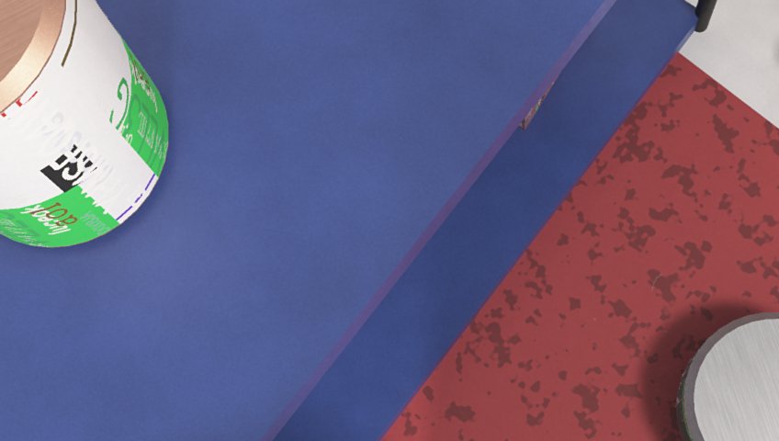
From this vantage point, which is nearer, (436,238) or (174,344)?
(174,344)

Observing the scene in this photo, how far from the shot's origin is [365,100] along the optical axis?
41.6 cm

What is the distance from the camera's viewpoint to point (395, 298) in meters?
0.599

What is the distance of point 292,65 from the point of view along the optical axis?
42.2 cm

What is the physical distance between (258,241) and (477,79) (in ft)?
0.301

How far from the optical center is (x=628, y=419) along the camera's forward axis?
584 millimetres

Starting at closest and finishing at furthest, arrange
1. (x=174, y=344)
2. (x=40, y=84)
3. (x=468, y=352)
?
(x=40, y=84) → (x=174, y=344) → (x=468, y=352)

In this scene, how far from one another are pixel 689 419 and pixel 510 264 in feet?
0.370

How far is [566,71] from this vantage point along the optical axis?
62.4 centimetres

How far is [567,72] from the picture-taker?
0.624 meters

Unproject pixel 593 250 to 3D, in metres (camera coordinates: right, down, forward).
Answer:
(0.102, 0.015, 0.609)

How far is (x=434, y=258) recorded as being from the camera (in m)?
0.603

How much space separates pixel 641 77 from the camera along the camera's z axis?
620 mm

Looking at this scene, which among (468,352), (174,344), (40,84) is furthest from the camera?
(468,352)

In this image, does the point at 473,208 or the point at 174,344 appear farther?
the point at 473,208

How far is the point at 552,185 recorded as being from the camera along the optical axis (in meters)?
0.608

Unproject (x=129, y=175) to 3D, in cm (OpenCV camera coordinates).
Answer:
(-8.2, -1.4, 38.8)

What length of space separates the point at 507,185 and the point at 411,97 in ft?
0.667

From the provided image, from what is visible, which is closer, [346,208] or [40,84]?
[40,84]

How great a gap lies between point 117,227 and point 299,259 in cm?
6.3

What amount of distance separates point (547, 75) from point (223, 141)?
113mm

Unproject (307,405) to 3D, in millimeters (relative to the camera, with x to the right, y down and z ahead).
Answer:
(-40, 89, 588)
